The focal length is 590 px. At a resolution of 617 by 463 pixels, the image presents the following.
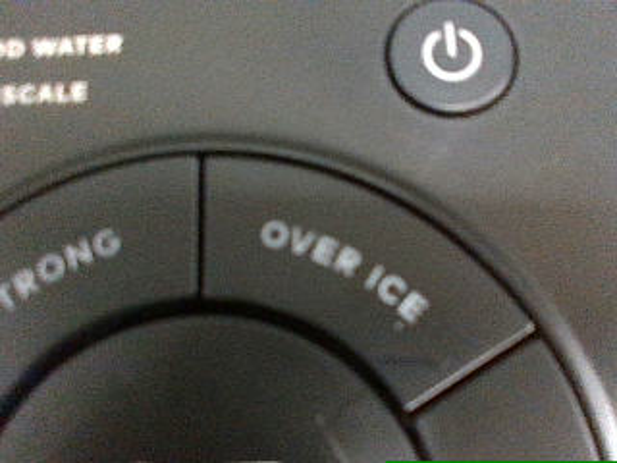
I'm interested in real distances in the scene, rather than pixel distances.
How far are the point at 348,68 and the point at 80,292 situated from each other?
1.24 inches

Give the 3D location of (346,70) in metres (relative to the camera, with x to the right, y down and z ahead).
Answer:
(0.003, -0.015, 0.056)

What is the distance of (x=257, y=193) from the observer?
5.2 cm

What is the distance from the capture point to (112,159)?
0.053 m

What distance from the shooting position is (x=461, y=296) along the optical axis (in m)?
0.050

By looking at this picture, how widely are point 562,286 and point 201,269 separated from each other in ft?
0.102

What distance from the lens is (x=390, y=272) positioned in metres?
0.050

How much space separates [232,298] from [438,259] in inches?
0.71

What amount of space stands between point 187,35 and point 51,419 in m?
0.036

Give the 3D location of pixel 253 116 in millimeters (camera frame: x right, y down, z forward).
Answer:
(-6, -11, 55)

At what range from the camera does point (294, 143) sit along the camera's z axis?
54 mm

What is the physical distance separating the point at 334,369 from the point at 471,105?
27 millimetres

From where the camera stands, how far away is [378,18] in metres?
0.057

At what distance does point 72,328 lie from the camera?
5.0 centimetres

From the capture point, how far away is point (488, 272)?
0.051 meters

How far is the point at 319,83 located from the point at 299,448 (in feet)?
0.106

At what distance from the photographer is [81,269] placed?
0.167ft

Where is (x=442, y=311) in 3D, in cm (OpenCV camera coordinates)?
(1.0, 0.7, 5.0)
